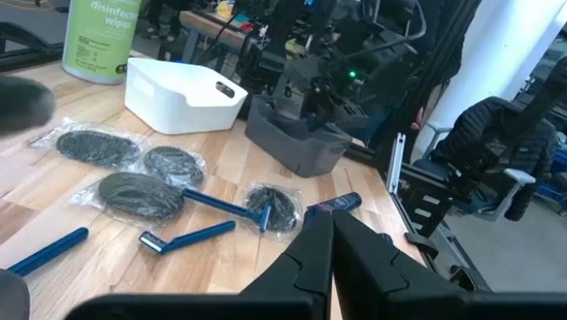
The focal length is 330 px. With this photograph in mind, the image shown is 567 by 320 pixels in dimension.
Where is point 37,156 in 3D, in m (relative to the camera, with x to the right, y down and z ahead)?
(-0.296, -0.004, 0.417)

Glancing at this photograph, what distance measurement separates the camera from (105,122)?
541 millimetres

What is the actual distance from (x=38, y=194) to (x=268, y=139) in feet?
1.27

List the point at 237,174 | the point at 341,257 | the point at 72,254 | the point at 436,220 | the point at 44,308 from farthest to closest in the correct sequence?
the point at 436,220 → the point at 237,174 → the point at 72,254 → the point at 44,308 → the point at 341,257

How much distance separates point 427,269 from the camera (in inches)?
2.57

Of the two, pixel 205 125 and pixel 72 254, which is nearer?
pixel 72 254

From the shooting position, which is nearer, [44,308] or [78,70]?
[44,308]

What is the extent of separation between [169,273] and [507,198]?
2059 mm

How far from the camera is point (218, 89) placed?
0.72m

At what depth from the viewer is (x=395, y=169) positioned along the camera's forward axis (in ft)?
2.53

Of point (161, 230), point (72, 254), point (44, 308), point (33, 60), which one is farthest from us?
point (33, 60)

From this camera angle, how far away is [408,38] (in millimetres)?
450

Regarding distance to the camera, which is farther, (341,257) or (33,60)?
(33,60)

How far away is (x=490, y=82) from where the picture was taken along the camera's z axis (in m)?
3.35

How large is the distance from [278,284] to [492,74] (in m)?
4.04

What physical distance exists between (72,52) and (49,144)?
10.50 inches

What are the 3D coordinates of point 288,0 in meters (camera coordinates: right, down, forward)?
(0.010, -0.316, 0.660)

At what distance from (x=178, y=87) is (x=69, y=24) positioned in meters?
0.21

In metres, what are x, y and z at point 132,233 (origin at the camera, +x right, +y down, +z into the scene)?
(-0.161, 0.079, 0.366)

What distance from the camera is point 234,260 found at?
386mm

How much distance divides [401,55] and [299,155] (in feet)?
0.86

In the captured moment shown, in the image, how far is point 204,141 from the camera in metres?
0.62

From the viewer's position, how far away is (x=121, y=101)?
62.7 centimetres
